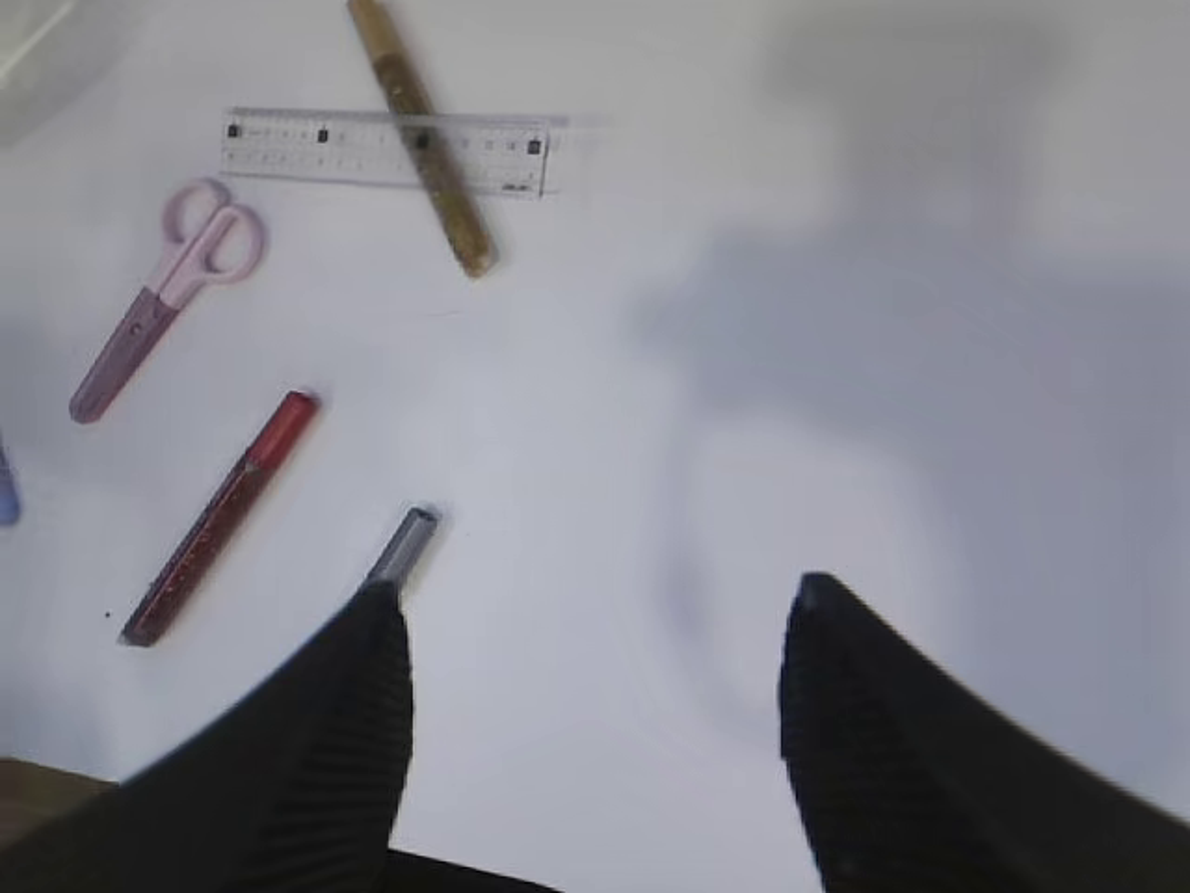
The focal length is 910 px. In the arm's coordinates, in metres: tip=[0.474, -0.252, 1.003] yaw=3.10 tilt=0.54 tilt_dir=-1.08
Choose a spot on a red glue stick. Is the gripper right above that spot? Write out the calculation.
Red glue stick: pixel (222, 518)
Going straight down, the gripper lands at: (752, 500)
Gap right in the image ≈ -0.216 m
Gap up in the image ≈ -0.009 m
Image right, in the arm's axes = (cos(yaw), sin(yaw)) = (cos(3.10), sin(3.10)) = (-0.999, 0.042)
Image up, in the arm's axes = (-sin(yaw), cos(yaw)) = (-0.042, -0.999)
Move = gap right × image right + gap up × image up = -0.216 × (-0.999, 0.042) + (-0.009) × (-0.042, -0.999) = (0.216, 0.000) m
Target = tip + move = (0.474, -0.252) + (0.216, 0.000) = (0.690, -0.252) m
Length of the move = √(0.216² + 0.000²) = 0.216 m
Lined up (within 0.02 m)? 0.216 ≥ 0.02, so no
